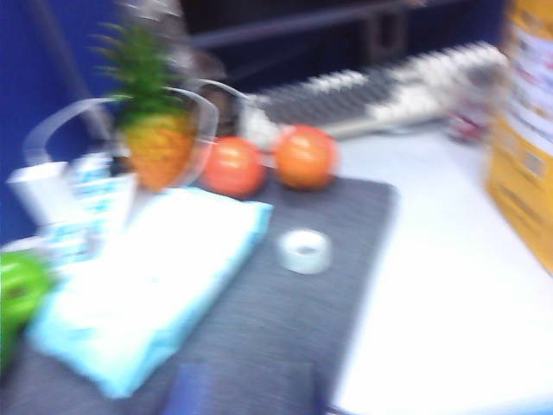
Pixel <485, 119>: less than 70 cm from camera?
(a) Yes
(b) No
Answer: a
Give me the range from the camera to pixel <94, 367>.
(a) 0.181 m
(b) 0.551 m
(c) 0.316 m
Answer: c
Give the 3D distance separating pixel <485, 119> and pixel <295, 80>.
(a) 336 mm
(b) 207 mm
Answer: a
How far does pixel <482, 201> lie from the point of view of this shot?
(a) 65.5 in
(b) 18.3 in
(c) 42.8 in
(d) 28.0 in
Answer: b
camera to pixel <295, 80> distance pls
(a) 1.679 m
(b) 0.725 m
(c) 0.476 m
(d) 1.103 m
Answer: b
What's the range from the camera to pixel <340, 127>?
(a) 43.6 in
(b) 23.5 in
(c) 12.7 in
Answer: b
